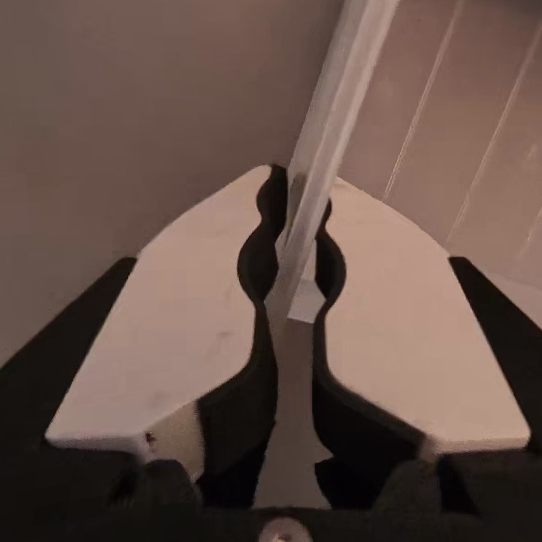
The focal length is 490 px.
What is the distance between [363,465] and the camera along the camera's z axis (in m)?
0.076

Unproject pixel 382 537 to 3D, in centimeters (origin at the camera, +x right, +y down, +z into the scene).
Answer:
(1.2, 2.7, 5.4)

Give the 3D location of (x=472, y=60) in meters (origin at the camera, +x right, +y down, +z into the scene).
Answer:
(0.079, -0.083, 0.176)

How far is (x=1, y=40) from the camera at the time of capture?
165mm

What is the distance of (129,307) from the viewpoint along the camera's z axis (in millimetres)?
87

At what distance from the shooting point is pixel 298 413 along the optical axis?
24.0 centimetres

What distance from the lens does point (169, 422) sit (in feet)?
0.229

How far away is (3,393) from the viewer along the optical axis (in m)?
0.075

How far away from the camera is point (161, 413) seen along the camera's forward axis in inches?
2.79

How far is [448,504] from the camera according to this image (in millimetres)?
64

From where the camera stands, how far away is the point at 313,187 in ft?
0.356
